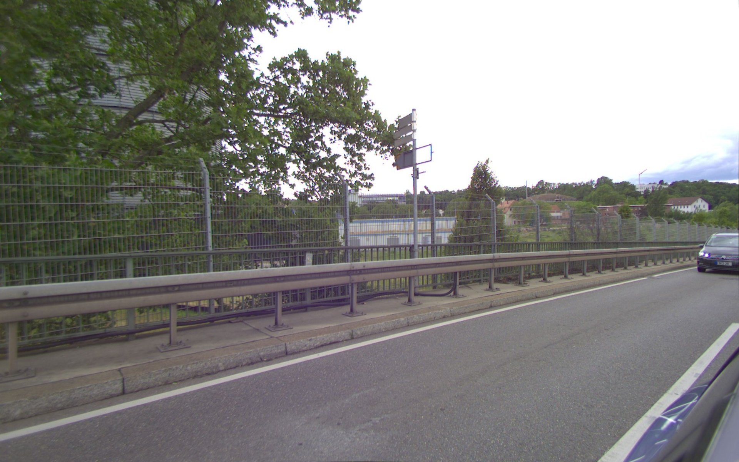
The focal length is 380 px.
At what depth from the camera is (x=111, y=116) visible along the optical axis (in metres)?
7.14

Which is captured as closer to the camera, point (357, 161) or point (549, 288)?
point (549, 288)

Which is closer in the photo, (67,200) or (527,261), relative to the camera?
(67,200)

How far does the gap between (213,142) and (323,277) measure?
4447 mm

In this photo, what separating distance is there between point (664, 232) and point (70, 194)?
25.4 m

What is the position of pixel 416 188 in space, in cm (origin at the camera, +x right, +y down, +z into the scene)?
(105, -75, 770)

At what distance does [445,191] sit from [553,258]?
3681mm

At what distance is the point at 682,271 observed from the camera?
578 inches

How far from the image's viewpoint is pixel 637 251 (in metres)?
14.7

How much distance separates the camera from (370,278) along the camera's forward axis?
6.15 metres

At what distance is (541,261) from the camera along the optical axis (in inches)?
387

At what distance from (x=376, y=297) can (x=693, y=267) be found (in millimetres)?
19277

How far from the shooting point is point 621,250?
13.8 m

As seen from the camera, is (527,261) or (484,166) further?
(484,166)

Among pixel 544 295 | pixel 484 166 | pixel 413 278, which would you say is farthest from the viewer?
pixel 484 166

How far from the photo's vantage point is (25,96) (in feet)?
16.9

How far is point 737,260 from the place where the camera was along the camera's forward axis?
14696mm

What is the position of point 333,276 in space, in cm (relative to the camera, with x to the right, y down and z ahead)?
(-46, 71, 569)

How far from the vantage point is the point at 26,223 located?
5000 millimetres

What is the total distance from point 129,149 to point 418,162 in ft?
18.0

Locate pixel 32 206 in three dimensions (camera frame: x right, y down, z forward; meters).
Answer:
(-4.52, -0.27, 5.20)

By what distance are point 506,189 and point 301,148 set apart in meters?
7.66

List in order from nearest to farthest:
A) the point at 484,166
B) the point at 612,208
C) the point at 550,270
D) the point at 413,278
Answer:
the point at 413,278 → the point at 550,270 → the point at 484,166 → the point at 612,208
